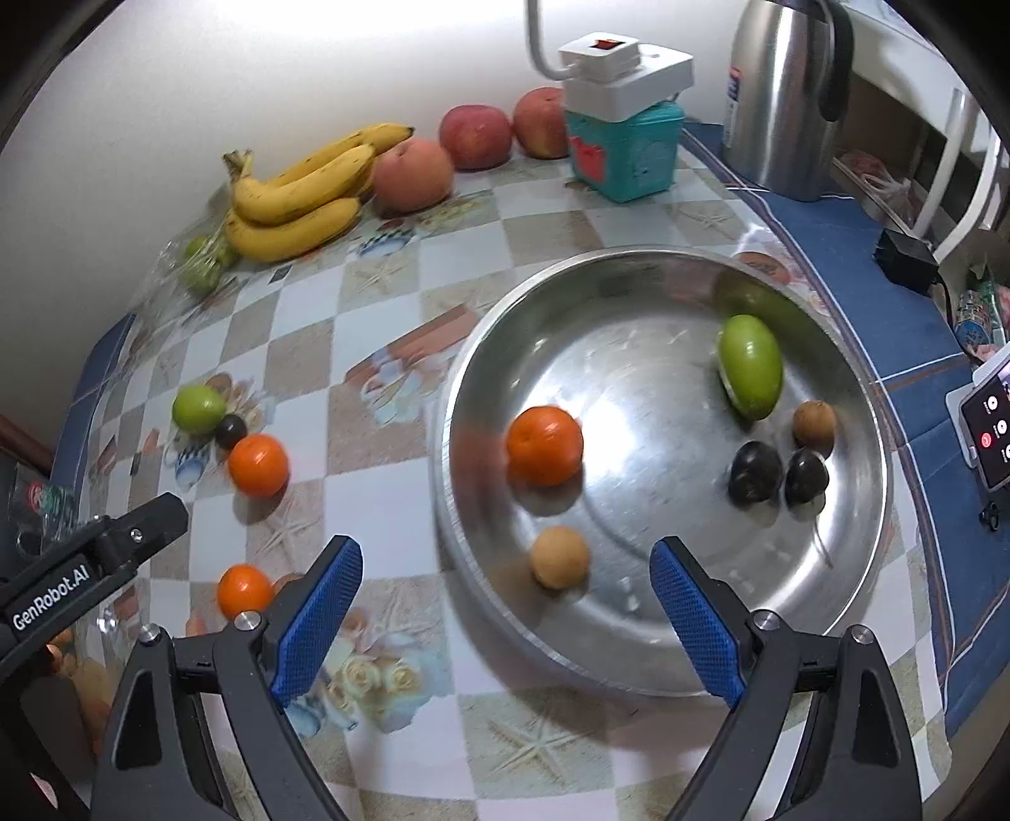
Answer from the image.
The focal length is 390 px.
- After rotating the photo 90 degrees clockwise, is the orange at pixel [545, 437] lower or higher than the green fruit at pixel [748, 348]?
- Higher
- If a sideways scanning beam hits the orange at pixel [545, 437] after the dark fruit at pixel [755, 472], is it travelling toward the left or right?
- Left
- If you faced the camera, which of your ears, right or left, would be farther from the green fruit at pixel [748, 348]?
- Right
